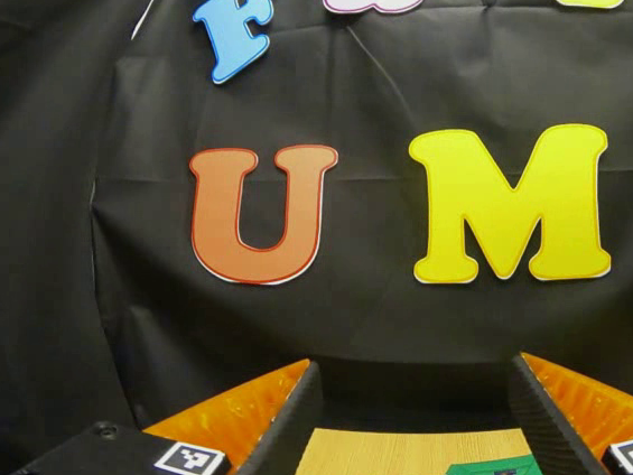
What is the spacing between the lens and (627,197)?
1.310 feet

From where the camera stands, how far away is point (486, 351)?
506 mm

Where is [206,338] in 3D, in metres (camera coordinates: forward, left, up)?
(0.646, 0.219, -0.219)

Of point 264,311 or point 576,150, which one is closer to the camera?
point 576,150

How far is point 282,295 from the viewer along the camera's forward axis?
0.590 metres

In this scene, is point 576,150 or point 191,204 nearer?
point 576,150

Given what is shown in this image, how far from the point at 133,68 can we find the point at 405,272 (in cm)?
74.6

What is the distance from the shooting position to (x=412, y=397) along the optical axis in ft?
1.805

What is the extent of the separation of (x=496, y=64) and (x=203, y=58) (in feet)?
1.797

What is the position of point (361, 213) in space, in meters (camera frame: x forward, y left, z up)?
(0.545, -0.068, 0.042)

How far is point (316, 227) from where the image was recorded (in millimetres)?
566

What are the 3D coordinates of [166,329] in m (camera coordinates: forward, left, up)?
(0.672, 0.317, -0.215)

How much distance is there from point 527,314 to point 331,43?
0.611m

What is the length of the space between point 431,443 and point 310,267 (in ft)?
1.298

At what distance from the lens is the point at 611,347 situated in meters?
0.440

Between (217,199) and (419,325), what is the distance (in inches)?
16.09

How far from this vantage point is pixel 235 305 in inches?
24.27

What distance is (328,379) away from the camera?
1.916ft

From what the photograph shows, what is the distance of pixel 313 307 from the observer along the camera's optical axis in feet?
1.896

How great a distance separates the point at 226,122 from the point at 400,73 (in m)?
0.315

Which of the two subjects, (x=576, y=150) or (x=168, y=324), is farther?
(x=168, y=324)
